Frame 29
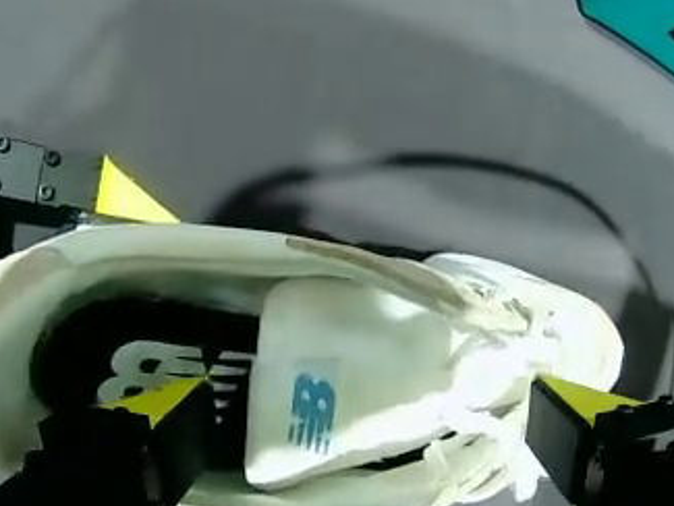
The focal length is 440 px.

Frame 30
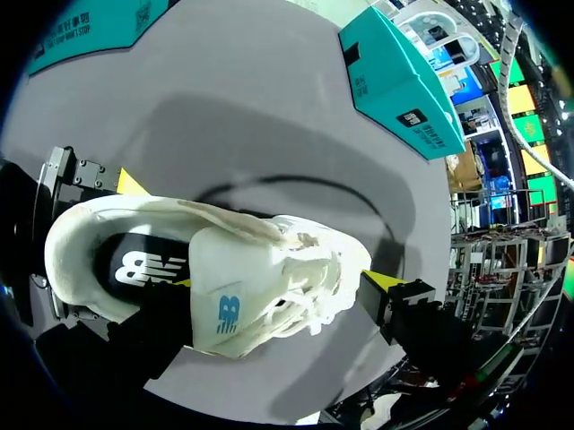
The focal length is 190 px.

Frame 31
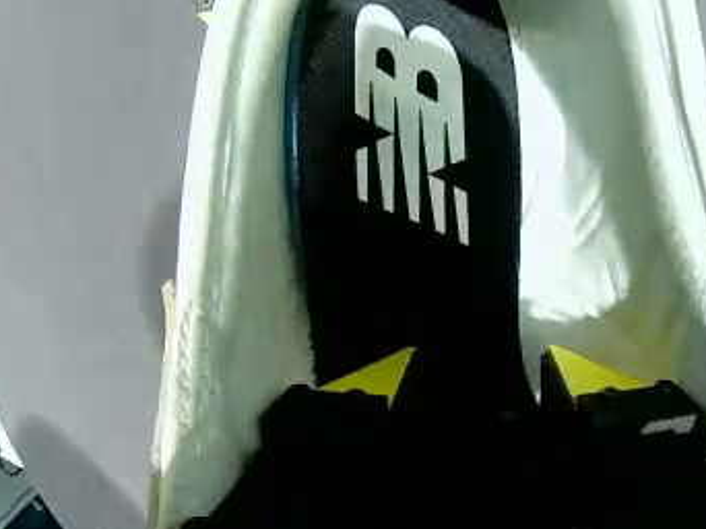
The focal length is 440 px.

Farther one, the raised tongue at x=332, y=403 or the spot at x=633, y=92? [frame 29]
spot at x=633, y=92
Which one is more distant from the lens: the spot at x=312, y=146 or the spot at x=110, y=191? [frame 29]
spot at x=312, y=146
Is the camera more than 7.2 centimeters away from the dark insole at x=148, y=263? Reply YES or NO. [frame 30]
YES
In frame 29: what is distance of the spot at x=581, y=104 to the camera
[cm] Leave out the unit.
27.4
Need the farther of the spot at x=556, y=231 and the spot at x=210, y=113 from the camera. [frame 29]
spot at x=556, y=231
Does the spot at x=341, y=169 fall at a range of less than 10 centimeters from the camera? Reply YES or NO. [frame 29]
NO
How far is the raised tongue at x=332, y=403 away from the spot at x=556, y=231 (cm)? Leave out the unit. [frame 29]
20.6
